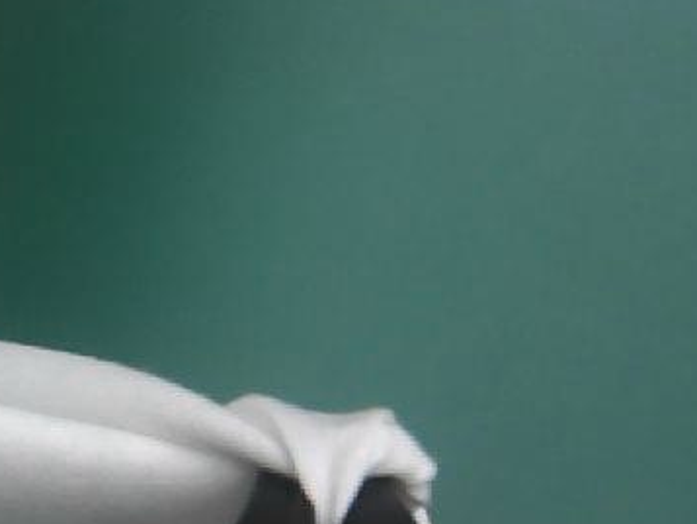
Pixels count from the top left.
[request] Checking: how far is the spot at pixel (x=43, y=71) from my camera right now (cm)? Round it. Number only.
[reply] 51
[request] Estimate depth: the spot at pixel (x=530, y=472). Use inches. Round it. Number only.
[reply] 18
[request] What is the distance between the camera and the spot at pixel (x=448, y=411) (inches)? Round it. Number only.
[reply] 18
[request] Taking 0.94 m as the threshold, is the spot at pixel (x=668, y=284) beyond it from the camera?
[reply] No
